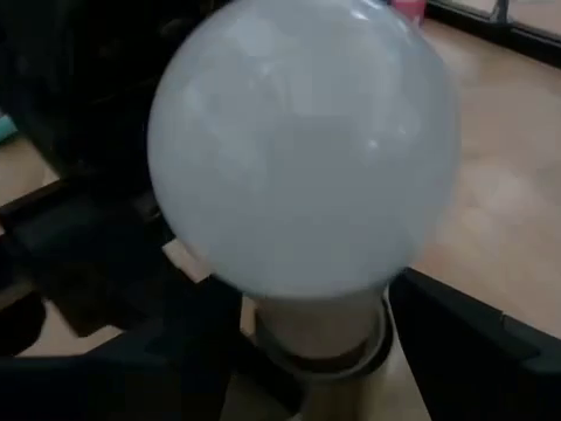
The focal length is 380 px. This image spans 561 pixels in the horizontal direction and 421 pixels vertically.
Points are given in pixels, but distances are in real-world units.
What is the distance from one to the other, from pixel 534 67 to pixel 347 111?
0.442 meters

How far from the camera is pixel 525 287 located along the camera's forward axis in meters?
0.207

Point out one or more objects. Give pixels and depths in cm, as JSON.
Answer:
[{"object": "small white frosted pear-shaped lightbulb", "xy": [304, 164], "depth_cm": 6.3}]

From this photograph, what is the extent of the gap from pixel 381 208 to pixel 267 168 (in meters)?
0.021

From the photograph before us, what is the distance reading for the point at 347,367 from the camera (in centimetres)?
10.9

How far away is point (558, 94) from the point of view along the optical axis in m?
0.352

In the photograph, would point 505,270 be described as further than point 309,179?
Yes

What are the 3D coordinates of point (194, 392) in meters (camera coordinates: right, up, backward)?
(-0.015, -0.033, -0.068)

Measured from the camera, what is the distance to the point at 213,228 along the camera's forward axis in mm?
69

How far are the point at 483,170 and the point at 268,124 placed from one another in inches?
10.63

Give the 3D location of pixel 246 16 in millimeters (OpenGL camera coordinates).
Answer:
(-6, 34, -67)

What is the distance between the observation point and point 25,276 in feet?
0.330

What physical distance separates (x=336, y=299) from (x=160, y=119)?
4.7cm

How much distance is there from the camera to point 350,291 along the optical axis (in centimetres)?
7.0

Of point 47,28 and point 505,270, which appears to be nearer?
point 47,28

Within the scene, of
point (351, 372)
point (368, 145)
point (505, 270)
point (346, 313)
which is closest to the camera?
point (368, 145)

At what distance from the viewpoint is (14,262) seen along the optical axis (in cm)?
9.9

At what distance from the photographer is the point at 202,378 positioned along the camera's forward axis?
7.1 cm
